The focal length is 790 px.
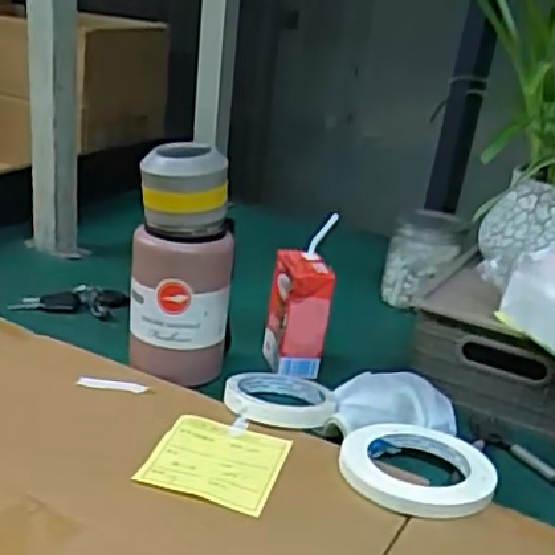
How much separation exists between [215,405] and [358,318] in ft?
1.17

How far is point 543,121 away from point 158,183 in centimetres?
35.3

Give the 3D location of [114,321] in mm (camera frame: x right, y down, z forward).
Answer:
(-171, 46, 817)

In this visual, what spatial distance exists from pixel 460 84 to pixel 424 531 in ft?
2.01

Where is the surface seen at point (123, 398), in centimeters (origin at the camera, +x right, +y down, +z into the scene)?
(-13.2, 10.3, 66.0)

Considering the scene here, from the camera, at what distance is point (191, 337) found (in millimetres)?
686

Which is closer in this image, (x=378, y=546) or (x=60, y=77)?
(x=378, y=546)

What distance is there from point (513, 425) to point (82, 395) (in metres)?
0.38

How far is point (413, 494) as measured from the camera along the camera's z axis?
0.56 m

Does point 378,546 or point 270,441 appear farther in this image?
point 270,441

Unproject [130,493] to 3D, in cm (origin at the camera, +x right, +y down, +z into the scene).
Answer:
(-10.3, 15.1, 53.1)

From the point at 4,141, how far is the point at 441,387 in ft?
2.61

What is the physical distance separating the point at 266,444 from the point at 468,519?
160 millimetres

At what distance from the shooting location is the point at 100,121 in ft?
4.08

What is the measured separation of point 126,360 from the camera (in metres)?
0.73

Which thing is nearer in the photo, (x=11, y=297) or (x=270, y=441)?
(x=270, y=441)

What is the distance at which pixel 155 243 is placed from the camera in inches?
26.44

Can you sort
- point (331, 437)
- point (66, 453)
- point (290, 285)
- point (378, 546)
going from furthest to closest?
point (290, 285) > point (331, 437) > point (66, 453) > point (378, 546)

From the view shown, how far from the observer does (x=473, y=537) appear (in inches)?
21.19

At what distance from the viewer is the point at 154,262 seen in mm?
670

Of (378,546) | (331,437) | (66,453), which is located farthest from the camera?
(331,437)

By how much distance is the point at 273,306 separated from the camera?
0.77 meters

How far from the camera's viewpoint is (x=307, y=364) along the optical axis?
747mm
